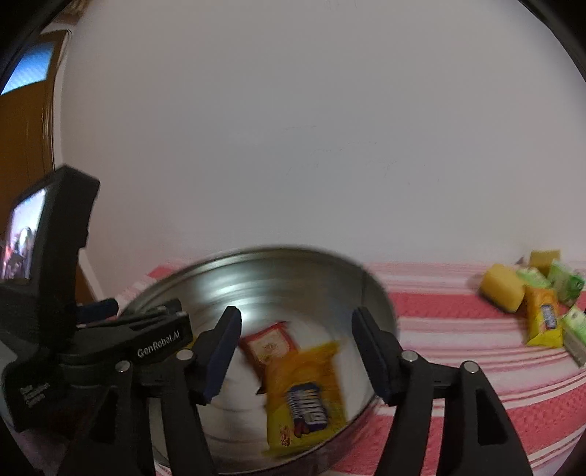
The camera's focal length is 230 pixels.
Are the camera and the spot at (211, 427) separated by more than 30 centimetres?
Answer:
no
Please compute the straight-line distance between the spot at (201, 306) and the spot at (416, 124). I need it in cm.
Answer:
I'd say 40.1 centimetres.
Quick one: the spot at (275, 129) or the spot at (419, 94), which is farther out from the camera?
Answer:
The spot at (275, 129), I'd say.
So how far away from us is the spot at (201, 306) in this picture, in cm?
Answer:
29.3 centimetres from the camera.
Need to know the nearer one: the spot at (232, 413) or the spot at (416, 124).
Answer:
The spot at (232, 413) is closer to the camera.
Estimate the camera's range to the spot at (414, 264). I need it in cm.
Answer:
35.1 centimetres.
